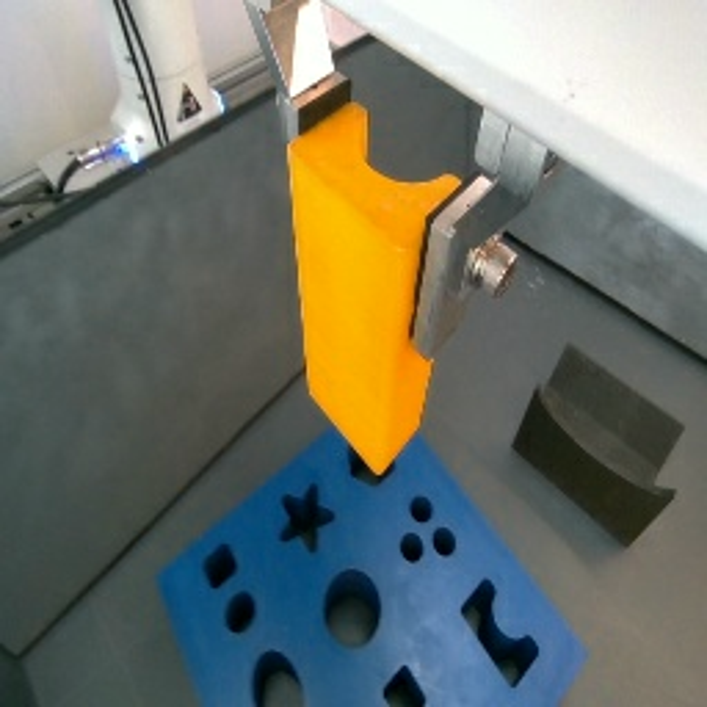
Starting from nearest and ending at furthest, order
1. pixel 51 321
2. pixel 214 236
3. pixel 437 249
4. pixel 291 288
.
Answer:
pixel 437 249, pixel 51 321, pixel 214 236, pixel 291 288

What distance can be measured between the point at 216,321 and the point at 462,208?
367mm

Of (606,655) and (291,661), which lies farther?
(606,655)

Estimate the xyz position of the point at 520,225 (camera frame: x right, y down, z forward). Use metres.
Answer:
(0.243, -0.137, 0.596)

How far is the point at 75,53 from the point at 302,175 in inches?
33.20

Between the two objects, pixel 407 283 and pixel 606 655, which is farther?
pixel 606 655

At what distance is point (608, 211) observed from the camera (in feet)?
1.785

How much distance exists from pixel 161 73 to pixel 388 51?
28.8cm

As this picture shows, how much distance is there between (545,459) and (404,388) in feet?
1.049

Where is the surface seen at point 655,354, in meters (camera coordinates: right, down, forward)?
(0.367, -0.002, 0.506)

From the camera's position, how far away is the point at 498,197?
104 mm

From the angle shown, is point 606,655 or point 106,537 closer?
point 606,655

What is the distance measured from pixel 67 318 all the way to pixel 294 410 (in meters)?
0.219

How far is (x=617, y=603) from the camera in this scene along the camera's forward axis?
36.8 centimetres

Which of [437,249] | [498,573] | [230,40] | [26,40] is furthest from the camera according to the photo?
[230,40]

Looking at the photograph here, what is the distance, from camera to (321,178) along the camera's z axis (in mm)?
127

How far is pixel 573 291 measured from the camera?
0.559 metres

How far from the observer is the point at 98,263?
1.242ft

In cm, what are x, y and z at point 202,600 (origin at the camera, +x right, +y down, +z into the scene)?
(-10.7, 13.8, 32.3)

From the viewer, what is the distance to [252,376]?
17.96 inches

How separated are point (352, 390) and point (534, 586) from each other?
0.797 ft

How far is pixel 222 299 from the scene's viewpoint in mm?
439

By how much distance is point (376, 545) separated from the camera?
34.3 centimetres
